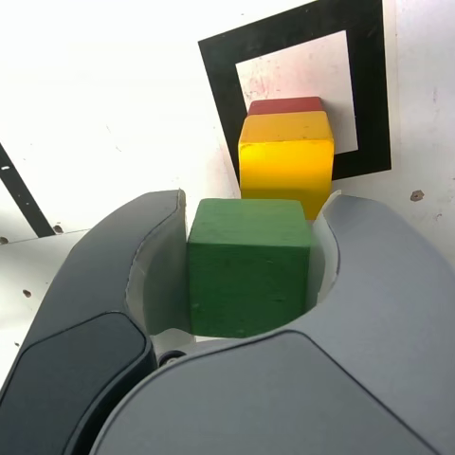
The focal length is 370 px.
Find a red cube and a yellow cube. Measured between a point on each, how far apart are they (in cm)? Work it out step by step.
Red cube: pixel (285, 103), depth: about 21.3 cm
Yellow cube: pixel (285, 164), depth: about 15.5 cm
Gap in the image plane: about 4.8 cm
Depth gap = 21.3 - 15.5 = 5.8 cm
Total distance = sqrt(gap in the image plane^2 + depth gap^2) = sqrt(4.8^2 + 5.8^2) = 7.5 cm
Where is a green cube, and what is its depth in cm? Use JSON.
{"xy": [248, 267], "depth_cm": 11.6}
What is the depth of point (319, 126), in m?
0.159
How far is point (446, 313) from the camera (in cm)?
6.3
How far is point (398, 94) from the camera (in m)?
0.210
